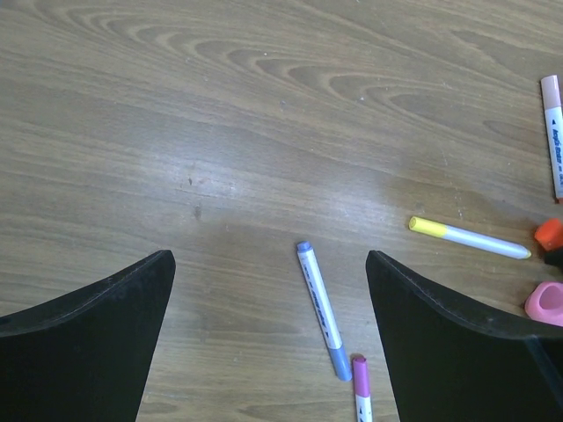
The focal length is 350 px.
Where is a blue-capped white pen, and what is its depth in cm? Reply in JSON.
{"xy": [305, 254], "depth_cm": 28.1}
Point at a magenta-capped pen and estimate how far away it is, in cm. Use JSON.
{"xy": [358, 362], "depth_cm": 29.4}
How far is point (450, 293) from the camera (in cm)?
9.6
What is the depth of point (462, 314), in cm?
8.0
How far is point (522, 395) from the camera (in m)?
0.06
